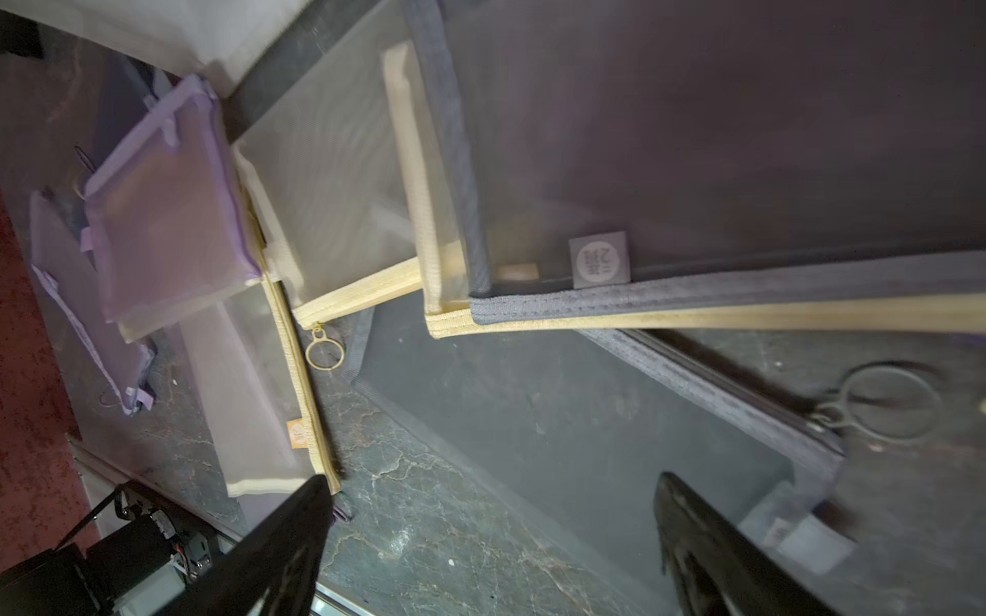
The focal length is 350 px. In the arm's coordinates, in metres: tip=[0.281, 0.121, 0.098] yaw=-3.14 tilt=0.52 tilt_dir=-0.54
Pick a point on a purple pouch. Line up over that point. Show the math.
Purple pouch: pixel (166, 210)
Going straight down, the gripper lands at: (566, 377)
Offset right in the image ≈ -0.292 m
Offset up in the image ≈ 0.076 m
Image right, in the arm's axes = (cos(yaw), sin(yaw)) = (cos(-3.14), sin(-3.14)) = (-1.000, -0.002)
Image up, in the arm's axes = (-sin(yaw), cos(yaw)) = (0.002, -1.000)
Move = offset right * image right + offset up * image up = -0.292 * (-1.000, -0.002) + 0.076 * (0.002, -1.000) = (0.292, -0.075) m
Goal = tip + move = (0.281, 0.121) + (0.292, -0.075) = (0.573, 0.046) m
Length of the move = sqrt(0.292^2 + (-0.075)^2) = 0.301 m
Lined up to begin with (within 0.02 m)? 0.301 >= 0.02, so no
